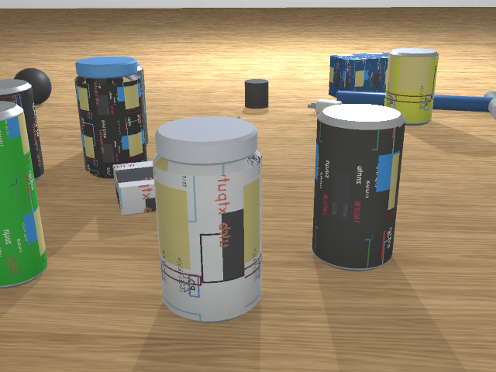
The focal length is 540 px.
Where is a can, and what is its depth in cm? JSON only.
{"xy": [411, 84], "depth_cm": 81.9}
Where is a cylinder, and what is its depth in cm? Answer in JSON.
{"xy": [256, 94], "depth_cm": 95.0}
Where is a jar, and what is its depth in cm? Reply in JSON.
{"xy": [209, 217], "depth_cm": 33.4}
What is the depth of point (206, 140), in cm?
32.4
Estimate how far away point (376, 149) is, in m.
0.392
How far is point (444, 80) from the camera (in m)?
1.206
